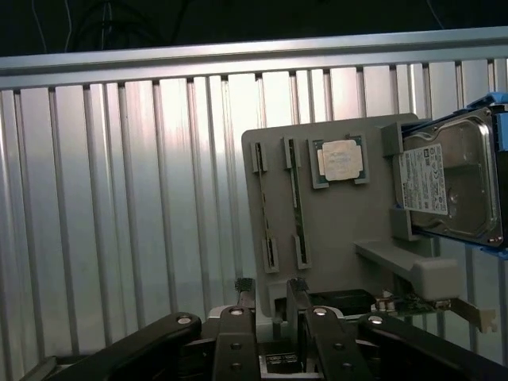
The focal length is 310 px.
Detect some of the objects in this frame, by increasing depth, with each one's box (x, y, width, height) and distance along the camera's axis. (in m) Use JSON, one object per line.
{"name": "hard disk drive", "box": [393, 94, 115, 154], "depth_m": 0.255}
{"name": "gray plastic tray", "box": [242, 114, 176, 202], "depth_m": 0.359}

